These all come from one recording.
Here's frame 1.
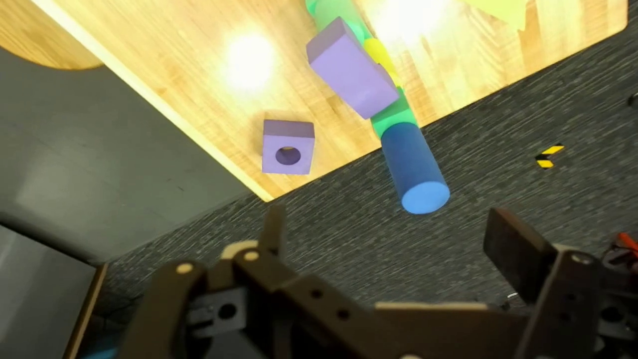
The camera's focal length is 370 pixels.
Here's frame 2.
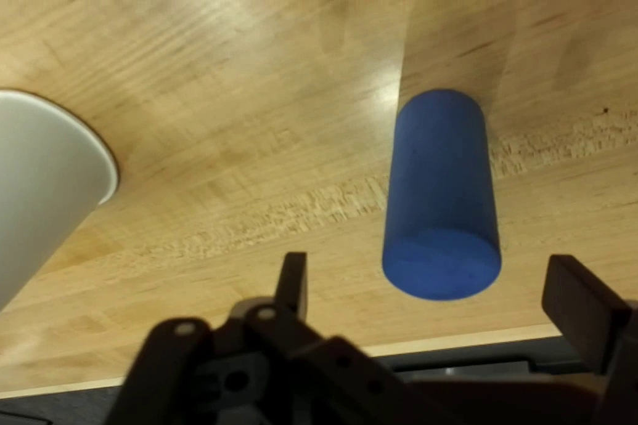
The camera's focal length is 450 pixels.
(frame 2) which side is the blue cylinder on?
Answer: Right.
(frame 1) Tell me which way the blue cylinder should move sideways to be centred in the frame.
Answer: Left.
